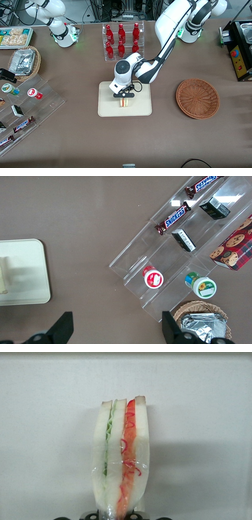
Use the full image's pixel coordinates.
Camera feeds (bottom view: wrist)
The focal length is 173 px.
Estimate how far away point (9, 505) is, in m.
0.234
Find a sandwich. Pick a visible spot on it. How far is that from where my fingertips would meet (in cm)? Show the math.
Where the fingertips would meet: pixel (118, 503), depth: about 16.3 cm
Sandwich: pixel (121, 468), depth: about 13.0 cm
Forward = object depth - fingertip depth = 13.0 - 16.3 = -3.3 cm
Right of the fingertips: about 0.5 cm
Down from the fingertips: about -3.7 cm
Total distance = sqrt(forward^2 + right^2 + down^2) = sqrt((-3.3)^2 + 0.5^2 + (-3.7)^2) = 5.0 cm
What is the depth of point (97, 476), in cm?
13.0
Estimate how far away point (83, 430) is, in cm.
22.0
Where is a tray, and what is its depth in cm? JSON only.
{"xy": [41, 427], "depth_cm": 21.8}
